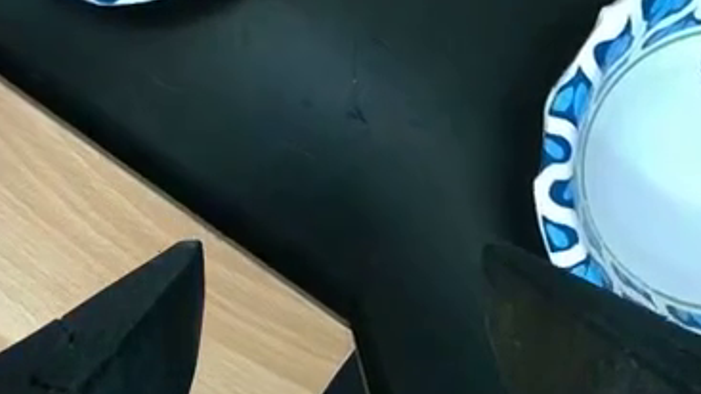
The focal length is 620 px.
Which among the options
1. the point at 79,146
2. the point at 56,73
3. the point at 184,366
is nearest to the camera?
the point at 184,366

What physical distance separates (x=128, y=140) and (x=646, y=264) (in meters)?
0.246

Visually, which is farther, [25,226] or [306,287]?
[306,287]

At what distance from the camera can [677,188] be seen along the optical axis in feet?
0.977

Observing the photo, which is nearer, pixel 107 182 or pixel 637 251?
pixel 107 182

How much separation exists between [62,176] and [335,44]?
136 mm

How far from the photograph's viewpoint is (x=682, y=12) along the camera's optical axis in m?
0.267

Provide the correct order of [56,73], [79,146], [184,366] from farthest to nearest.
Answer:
1. [56,73]
2. [79,146]
3. [184,366]

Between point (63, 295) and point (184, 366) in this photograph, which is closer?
point (184, 366)

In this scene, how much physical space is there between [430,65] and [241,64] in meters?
0.089

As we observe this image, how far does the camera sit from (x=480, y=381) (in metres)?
0.308

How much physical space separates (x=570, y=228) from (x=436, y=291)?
0.072m

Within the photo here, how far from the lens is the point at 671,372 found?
67mm

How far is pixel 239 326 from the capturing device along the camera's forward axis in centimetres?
25.3

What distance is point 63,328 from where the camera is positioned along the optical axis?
0.230ft

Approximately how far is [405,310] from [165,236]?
12.1cm

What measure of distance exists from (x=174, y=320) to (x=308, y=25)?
8.82 inches

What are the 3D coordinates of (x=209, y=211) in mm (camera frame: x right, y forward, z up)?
(-68, 290, -7)

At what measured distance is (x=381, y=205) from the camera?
0.297 m

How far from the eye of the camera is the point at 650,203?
29.8 centimetres

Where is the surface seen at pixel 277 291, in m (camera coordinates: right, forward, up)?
(-0.030, 0.253, -0.038)

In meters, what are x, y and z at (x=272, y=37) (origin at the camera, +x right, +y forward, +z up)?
(-0.037, 0.286, 0.075)

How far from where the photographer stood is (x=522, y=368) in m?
0.096
